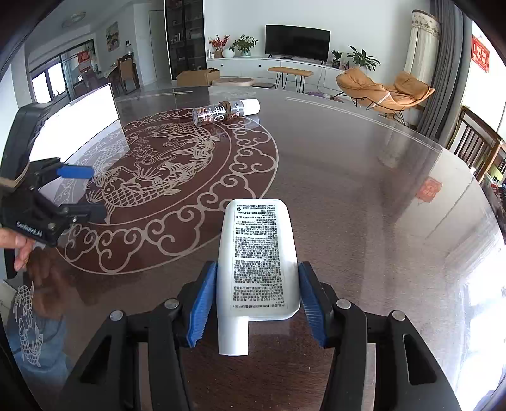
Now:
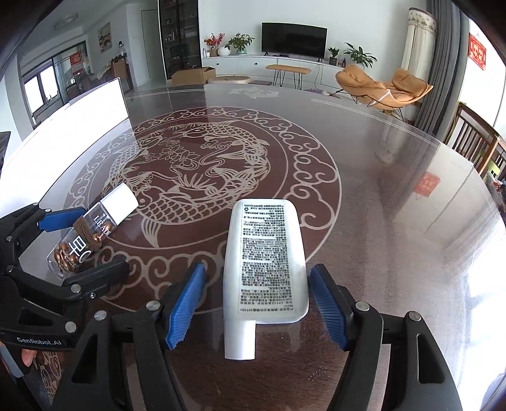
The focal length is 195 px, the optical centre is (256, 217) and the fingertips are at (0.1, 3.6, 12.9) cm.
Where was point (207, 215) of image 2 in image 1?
[147, 200]
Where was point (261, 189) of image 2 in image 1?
[197, 179]
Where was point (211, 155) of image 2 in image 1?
[168, 151]
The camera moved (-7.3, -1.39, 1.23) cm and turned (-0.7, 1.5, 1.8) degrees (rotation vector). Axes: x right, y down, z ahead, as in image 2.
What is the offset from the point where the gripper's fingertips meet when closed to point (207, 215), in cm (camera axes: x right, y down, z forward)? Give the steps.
In image 1: (147, 200)
Lens distortion: too large to triangulate
Depth by eye ≈ 15.7 cm
Right of the camera = (x - centre x) * depth / focal length = (207 - 256) * 15.7 / 195 = -3.9 cm
Down from the camera = (y - centre y) * depth / focal length = (215 - 217) * 15.7 / 195 = -0.2 cm
Offset = (right, down, depth) - fingertips = (-3.9, -0.2, 15.7) - (0.1, 3.6, 12.9) = (-4.0, -3.8, 2.8) cm
If I closed now, would that point be between the fingertips? no
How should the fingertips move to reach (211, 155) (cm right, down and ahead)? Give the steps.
In image 1: (168, 151)
Lens distortion: too large to triangulate
Depth by eye ≈ 21.1 cm
Right of the camera ≈ -5.1 cm
Down from the camera ≈ -7.1 cm
Offset = (right, down, depth) - fingertips = (-5.1, -7.1, 21.1) - (0.1, 3.6, 12.9) = (-5.2, -10.7, 8.2) cm
If I closed now, would that point be between the fingertips? no
